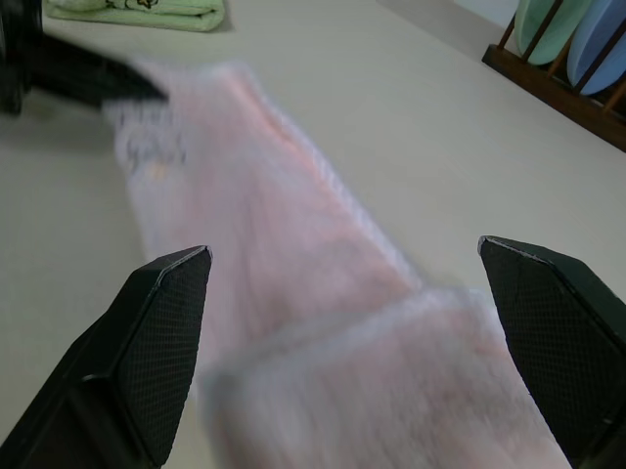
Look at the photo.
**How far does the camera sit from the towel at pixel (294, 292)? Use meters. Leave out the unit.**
0.184

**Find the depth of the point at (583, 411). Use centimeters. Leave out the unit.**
6.5

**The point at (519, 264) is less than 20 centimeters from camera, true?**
Yes.

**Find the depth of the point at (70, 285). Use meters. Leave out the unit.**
0.165

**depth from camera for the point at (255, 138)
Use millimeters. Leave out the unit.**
267

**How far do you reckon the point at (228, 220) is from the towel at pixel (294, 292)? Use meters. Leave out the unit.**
0.057

